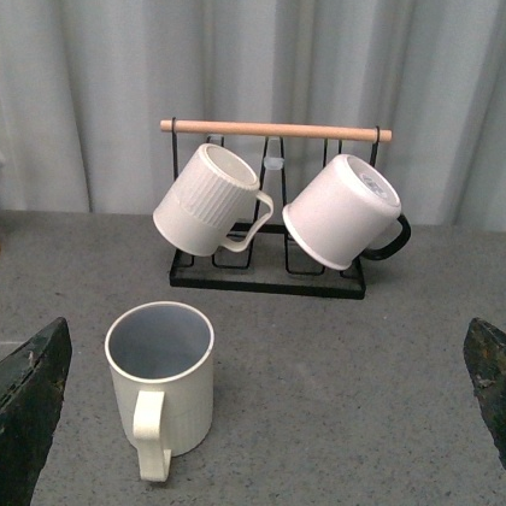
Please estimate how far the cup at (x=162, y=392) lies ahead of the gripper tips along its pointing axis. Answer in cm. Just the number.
15.3
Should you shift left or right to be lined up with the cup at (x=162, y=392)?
left
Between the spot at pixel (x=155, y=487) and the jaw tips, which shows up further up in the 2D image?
the jaw tips
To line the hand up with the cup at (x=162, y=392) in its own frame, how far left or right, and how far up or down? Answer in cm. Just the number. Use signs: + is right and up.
-4.8, -19.8
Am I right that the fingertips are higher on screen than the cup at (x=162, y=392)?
yes
